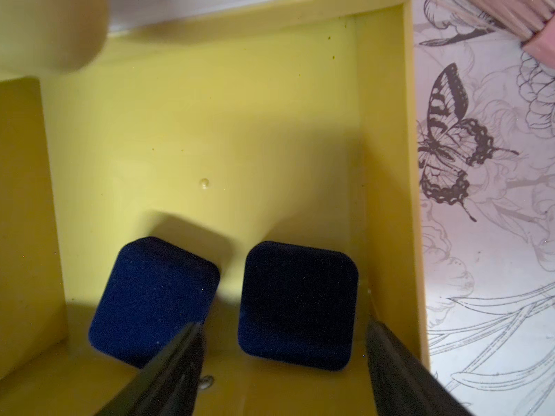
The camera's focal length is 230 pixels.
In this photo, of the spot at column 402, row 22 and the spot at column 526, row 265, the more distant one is the spot at column 526, row 265.
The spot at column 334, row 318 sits 12.1 centimetres from the camera.
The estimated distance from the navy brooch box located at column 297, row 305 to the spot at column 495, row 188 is 13.7 centimetres.
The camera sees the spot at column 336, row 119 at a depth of 13.9 centimetres.
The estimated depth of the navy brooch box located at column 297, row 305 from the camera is 12.3 centimetres.
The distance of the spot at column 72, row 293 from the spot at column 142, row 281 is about 7.0 centimetres.
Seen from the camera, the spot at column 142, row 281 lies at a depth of 12.3 centimetres.
